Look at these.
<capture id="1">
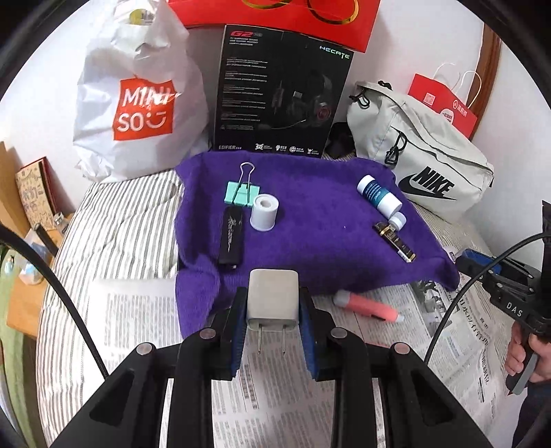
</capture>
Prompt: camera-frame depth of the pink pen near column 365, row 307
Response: ~191mm

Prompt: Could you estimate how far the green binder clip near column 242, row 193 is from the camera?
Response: ~262mm

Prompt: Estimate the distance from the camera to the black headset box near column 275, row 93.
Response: ~280mm

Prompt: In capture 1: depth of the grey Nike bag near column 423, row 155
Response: ~296mm

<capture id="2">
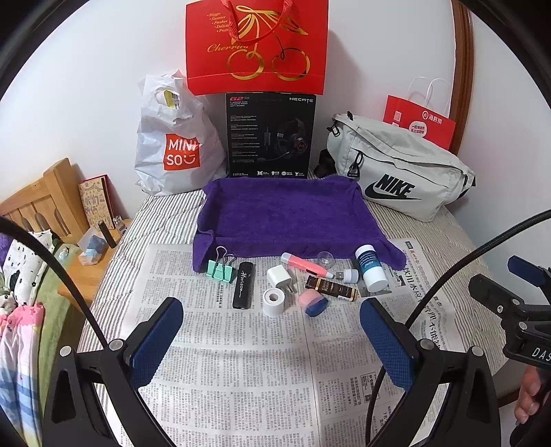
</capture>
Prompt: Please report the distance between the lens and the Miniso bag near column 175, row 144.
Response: ~400mm

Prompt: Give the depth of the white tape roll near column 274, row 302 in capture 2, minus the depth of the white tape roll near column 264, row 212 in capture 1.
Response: 38mm

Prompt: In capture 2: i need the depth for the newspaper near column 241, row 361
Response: ~225mm

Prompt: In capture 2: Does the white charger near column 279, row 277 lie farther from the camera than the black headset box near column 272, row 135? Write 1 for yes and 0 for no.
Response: 0

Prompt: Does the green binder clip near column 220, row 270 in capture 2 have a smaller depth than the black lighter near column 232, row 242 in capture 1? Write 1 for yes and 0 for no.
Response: 0

